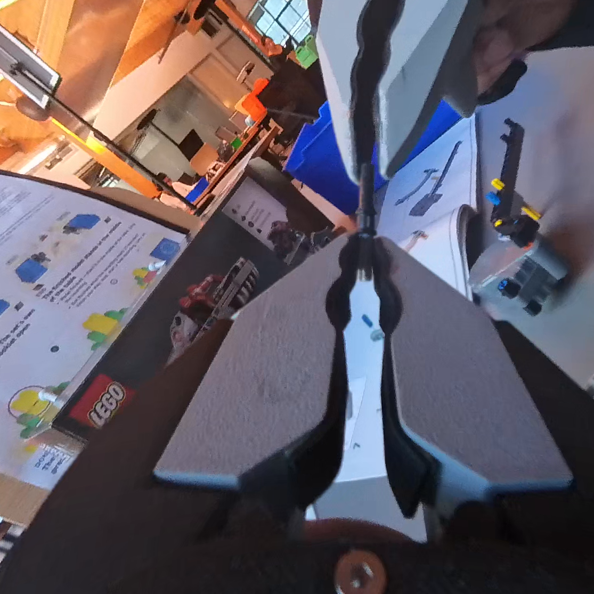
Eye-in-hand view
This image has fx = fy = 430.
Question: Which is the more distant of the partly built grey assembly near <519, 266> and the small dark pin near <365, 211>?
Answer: the partly built grey assembly

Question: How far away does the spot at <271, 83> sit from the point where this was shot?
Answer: 446.7 cm

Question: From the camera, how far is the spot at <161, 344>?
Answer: 32.3 cm

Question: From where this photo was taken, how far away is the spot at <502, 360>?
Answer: 8.0 cm

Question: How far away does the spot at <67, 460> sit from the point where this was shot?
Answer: 39.0 cm

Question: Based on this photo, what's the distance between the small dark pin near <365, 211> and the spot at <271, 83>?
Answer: 486.6 cm

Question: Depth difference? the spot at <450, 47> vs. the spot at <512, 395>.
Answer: 5.4 cm

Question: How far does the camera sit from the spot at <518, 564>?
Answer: 4.9 cm

